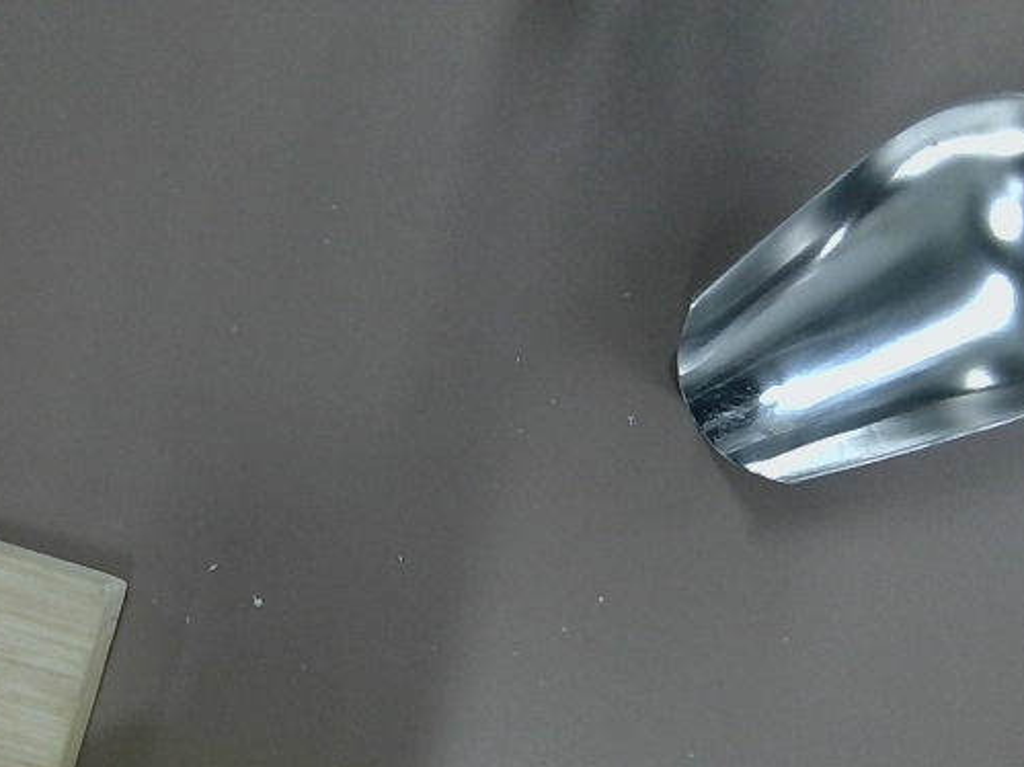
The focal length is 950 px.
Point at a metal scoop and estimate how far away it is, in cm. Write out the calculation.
Pixel: (918, 288)
Endpoints: (887, 143), (995, 424)
Size in pixels = √((995 − 887)² + (424 − 143)²) = 301 px
True size ≈ 9.4 cm
Depth = focal length × true size / size in pixels = 950 × 9.4 / 301 = 29.7 cm
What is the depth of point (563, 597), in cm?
33.0
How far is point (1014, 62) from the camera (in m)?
0.330
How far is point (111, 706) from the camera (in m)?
0.330
